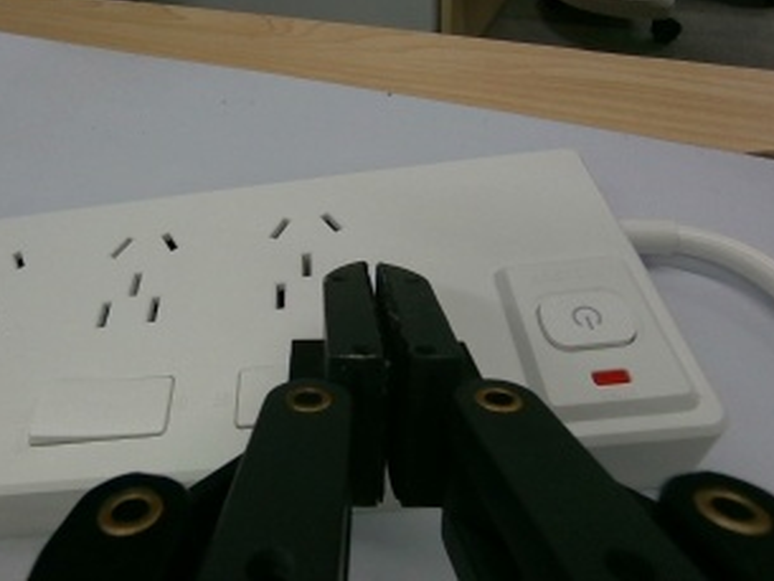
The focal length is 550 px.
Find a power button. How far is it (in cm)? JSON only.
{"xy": [584, 318], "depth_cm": 11.2}
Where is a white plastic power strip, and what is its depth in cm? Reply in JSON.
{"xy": [39, 353], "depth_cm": 12.9}
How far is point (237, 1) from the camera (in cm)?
148.0
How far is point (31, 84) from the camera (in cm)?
28.4
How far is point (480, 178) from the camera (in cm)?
14.9
